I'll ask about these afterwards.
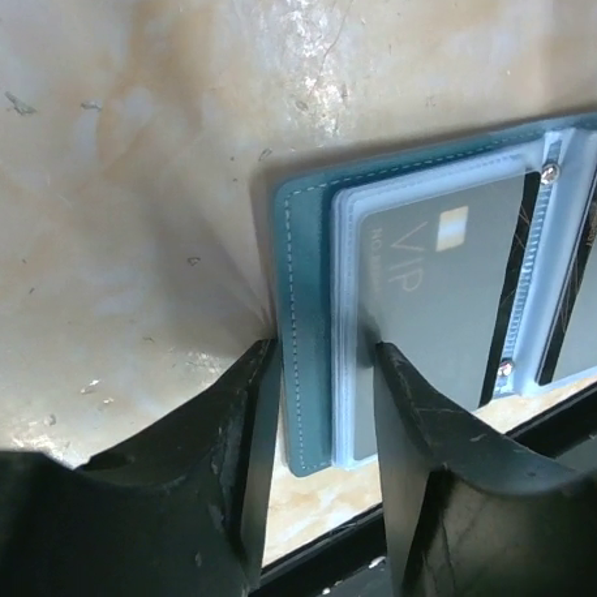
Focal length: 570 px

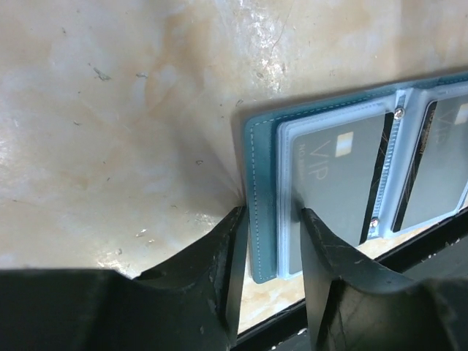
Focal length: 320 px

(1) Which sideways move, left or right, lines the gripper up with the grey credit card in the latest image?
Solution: right
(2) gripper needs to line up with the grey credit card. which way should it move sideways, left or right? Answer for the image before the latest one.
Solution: right
